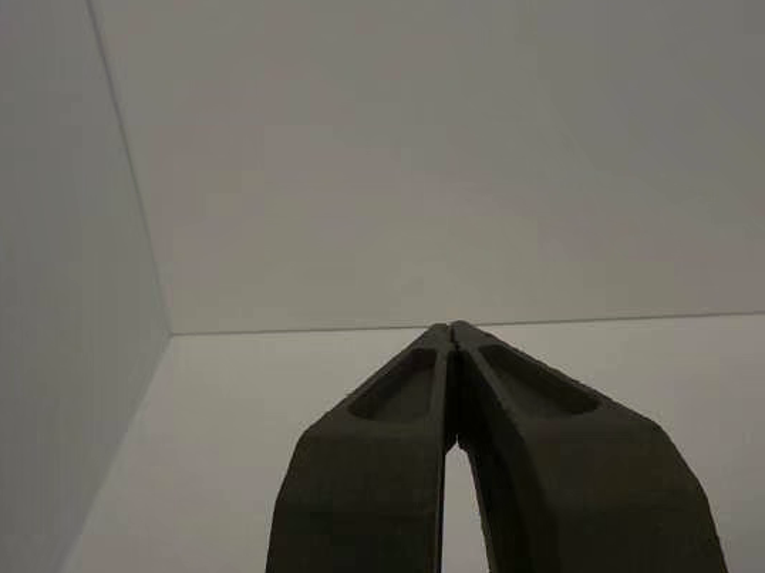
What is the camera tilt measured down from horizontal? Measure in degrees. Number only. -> 36
